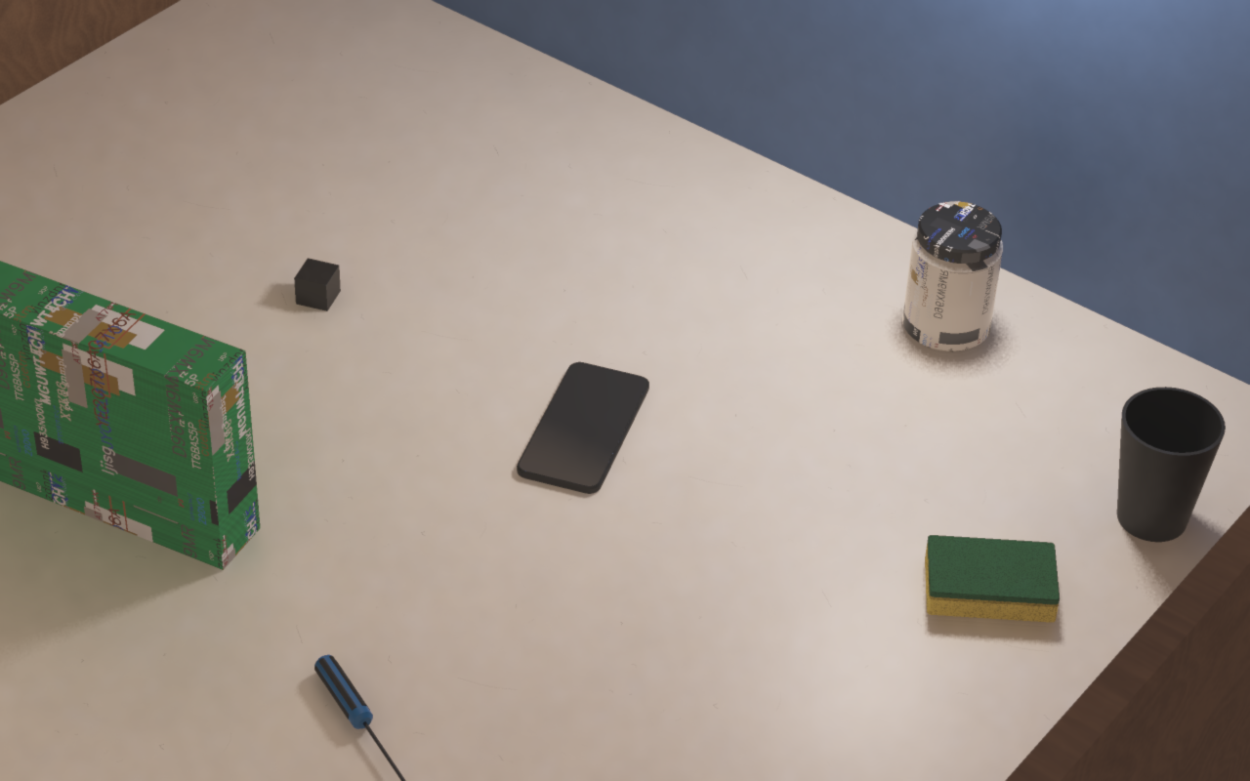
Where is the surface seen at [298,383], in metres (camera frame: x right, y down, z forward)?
(-0.277, -0.006, 2.256)

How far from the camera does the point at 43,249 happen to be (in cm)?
238.2

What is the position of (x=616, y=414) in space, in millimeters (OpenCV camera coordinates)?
(-7, 20, 2226)

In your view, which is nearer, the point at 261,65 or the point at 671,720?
the point at 671,720

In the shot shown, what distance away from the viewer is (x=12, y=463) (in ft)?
6.989

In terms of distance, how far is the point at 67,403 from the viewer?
2.049 meters

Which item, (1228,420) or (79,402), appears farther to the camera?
(1228,420)

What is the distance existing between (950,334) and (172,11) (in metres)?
0.895

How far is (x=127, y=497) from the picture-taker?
2086mm

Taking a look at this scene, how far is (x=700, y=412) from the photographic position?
7.360 feet

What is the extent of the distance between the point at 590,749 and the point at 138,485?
41.6cm

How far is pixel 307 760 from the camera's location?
6.370ft

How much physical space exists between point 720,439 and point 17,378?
57.4 cm

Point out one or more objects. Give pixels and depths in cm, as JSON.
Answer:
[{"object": "cube", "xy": [317, 284], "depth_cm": 231.2}, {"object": "sponge", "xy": [991, 578], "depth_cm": 206.7}]

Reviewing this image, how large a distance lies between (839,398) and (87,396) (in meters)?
0.635

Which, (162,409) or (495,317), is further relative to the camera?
(495,317)

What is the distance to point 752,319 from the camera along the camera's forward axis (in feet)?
7.671

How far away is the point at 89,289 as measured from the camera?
2.342 metres
